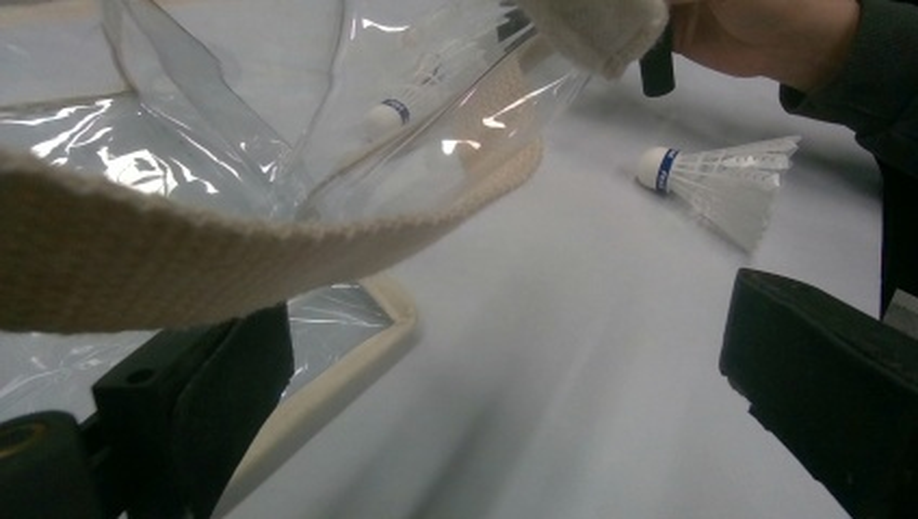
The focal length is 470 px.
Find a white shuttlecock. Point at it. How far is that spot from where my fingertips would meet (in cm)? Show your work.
Where the fingertips would meet: at (501, 286), depth: about 11.2 cm
White shuttlecock: at (724, 178), depth: about 25.2 cm
Forward = object depth - fingertip depth = 25.2 - 11.2 = 14.0 cm
Right of the fingertips: about 13.4 cm
Down from the fingertips: about -5.0 cm
Straight-line distance = sqrt(forward^2 + right^2 + down^2) = sqrt(14.0^2 + 13.4^2 + (-5.0)^2) = 20.0 cm
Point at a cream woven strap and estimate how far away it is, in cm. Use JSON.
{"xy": [122, 262], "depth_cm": 4.0}
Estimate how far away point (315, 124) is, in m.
0.279
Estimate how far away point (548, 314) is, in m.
0.201
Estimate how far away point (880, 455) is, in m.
0.061
